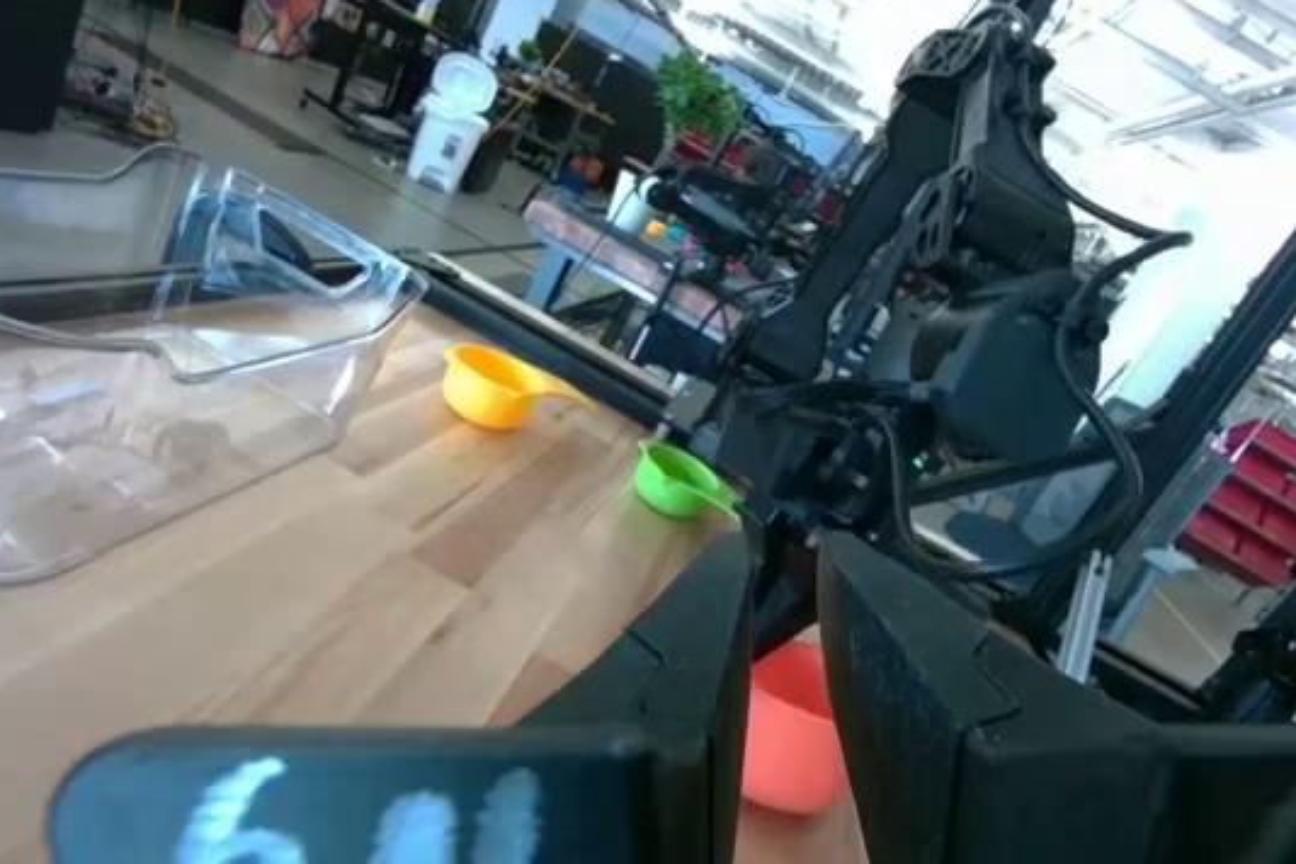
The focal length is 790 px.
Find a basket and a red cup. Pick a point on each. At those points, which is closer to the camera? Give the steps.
Basket: at (173, 314), depth ≈ 50.1 cm
Red cup: at (794, 763), depth ≈ 34.2 cm
Compare the depths: 34.2 < 50.1
Closer: red cup
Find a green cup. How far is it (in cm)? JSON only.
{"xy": [680, 486], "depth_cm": 60.1}
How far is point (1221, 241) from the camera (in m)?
4.252
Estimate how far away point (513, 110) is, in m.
4.688
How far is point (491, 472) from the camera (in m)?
0.532
